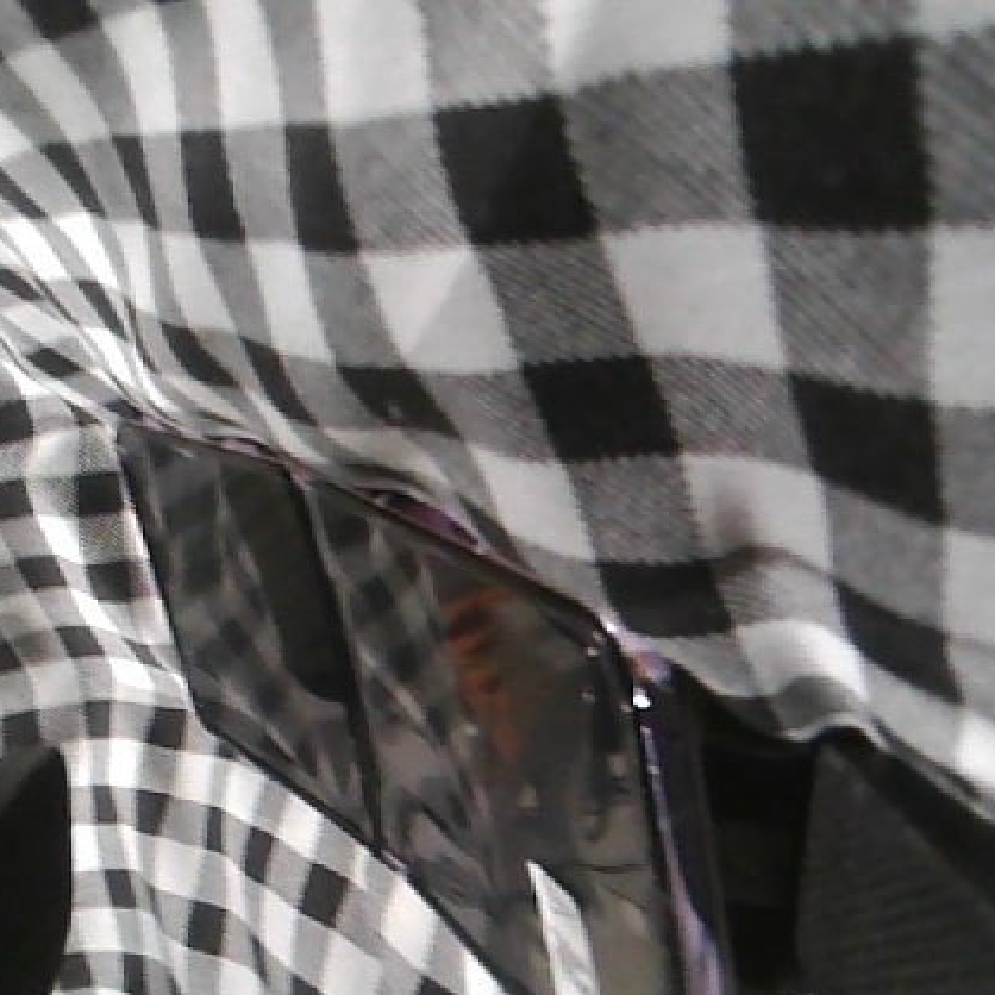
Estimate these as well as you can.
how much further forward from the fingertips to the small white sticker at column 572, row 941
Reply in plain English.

The small white sticker at column 572, row 941 is 0.020 metres ahead.

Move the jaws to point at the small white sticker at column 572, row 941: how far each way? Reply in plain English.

Shift 0.016 metres to the right and 0.031 metres down.

